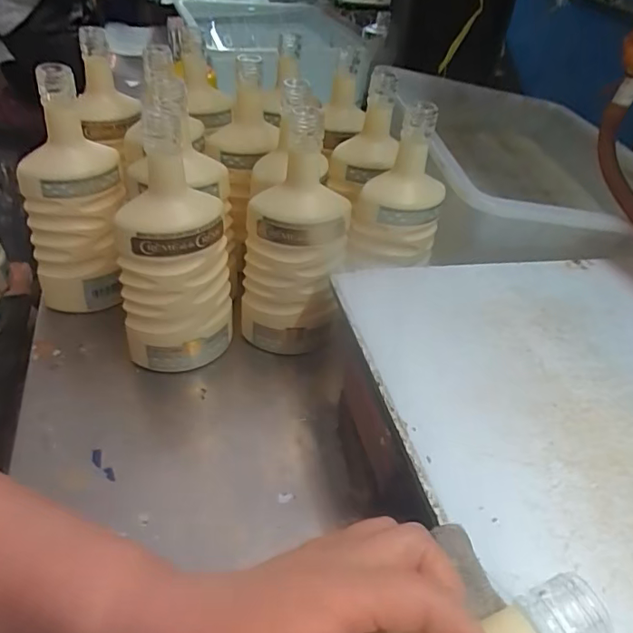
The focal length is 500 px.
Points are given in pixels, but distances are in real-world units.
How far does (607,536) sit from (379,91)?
1.514 feet

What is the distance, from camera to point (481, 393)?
1.293ft

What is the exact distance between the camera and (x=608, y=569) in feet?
0.963

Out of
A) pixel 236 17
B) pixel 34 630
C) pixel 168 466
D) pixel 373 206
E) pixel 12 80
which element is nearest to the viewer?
pixel 34 630

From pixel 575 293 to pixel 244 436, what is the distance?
366mm

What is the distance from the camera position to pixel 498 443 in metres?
0.355

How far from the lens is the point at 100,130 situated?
1.882ft

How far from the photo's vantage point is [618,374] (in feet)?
1.391

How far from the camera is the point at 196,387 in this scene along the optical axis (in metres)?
0.528

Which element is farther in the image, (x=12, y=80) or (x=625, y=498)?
(x=12, y=80)

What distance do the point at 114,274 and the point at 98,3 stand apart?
0.897 metres

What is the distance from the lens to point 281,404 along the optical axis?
1.753 ft

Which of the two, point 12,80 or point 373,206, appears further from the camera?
point 12,80

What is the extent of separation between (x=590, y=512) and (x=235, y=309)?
1.398ft

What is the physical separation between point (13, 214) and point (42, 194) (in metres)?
0.903

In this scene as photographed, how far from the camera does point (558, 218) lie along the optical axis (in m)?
0.530

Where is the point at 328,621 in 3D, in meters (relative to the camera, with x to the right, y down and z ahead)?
(0.005, 0.118, 0.196)

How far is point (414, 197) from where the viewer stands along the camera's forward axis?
0.511 meters

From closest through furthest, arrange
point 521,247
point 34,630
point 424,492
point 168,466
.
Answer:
point 34,630 → point 424,492 → point 168,466 → point 521,247

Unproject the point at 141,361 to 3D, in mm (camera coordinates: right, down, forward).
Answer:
(-181, 46, 522)

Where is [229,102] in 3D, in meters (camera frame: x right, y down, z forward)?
(-0.109, -0.270, 0.637)

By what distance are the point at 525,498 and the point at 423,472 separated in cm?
6.6

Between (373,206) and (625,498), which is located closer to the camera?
(625,498)
